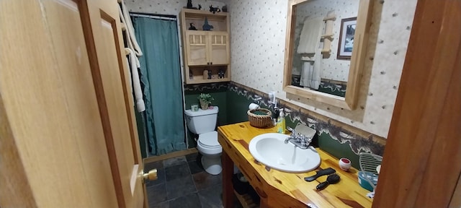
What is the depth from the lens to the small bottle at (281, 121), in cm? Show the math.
Edges: (280, 108), (281, 133)
Real span parallel to the image plane ≈ 19.6 cm
Span in the image = √((281 - 280)² + (133 - 108)²) = 25 px
Focal length ≈ 190 px
Distance from the camera = focal length × real span / span in the image = 190 × 19.6 / 25 = 149.0 cm
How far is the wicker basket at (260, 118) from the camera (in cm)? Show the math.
Edges: (248, 119), (272, 119)
Real span parallel to the image plane ≈ 20.3 cm
Span in the image = 272 - 248 = 24 px
Distance from the camera = focal length × real span / span in the image = 190 × 20.3 / 24 = 160.7 cm
